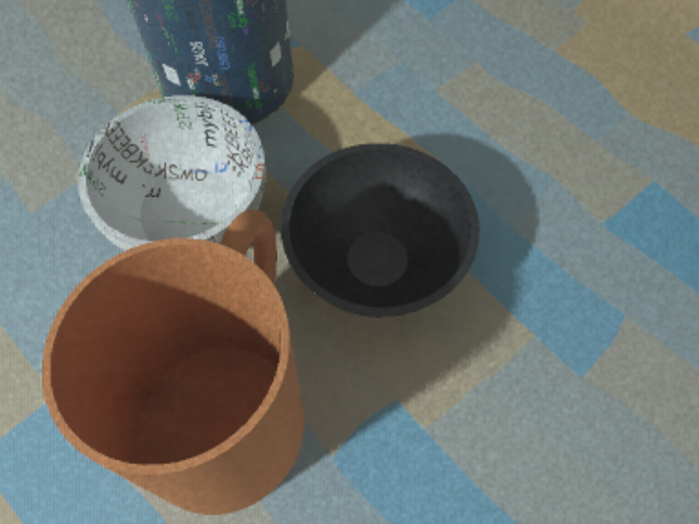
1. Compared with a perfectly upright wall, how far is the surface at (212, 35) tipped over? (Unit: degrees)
0°
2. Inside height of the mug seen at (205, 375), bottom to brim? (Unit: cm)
9.5 cm
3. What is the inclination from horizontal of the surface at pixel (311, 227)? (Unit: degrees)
54°
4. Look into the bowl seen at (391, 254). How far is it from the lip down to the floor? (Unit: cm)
3.4 cm
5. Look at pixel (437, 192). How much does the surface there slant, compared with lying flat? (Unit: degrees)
59°
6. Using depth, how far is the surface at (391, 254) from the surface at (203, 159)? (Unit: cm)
10.8 cm
